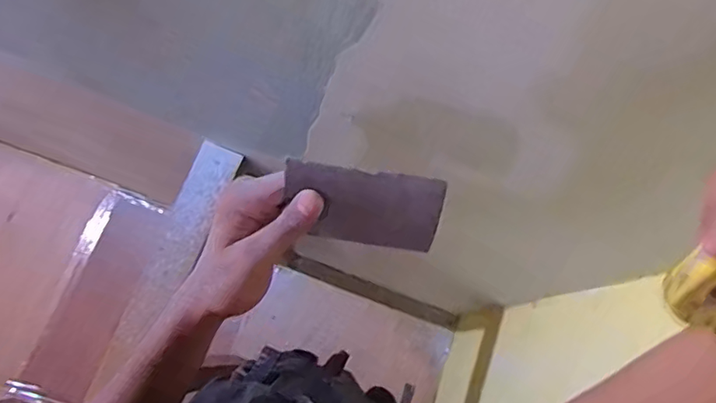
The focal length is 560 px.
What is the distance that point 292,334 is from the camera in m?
1.72

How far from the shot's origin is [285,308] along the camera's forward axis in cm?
172.0

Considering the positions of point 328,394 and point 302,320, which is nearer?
point 328,394

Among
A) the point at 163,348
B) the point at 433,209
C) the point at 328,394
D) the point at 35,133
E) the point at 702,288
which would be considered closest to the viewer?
the point at 702,288

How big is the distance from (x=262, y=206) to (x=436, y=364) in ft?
4.61

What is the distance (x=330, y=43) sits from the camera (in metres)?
0.42

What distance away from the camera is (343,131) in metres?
0.58

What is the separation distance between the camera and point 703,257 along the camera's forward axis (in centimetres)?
24.4

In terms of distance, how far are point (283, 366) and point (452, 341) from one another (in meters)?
1.09

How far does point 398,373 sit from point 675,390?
4.694 ft

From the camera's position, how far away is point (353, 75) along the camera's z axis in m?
0.45

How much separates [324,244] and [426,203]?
137.7 centimetres

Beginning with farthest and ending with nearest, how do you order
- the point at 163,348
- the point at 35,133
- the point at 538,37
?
1. the point at 35,133
2. the point at 163,348
3. the point at 538,37

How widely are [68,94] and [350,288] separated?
93.6 centimetres

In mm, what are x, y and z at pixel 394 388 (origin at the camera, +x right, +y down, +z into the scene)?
(106, 550, 1652)

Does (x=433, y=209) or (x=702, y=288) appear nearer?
(x=702, y=288)

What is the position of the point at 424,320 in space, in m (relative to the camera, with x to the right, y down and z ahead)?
(0.201, 0.360, 1.695)

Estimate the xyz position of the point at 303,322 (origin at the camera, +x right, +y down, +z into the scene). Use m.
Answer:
(-0.166, 0.371, 1.721)

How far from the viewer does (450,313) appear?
66.19 inches

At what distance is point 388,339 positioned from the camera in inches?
66.82

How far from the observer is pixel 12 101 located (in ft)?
3.95

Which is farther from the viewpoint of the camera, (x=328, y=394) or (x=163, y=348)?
(x=328, y=394)

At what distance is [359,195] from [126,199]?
169.1 cm
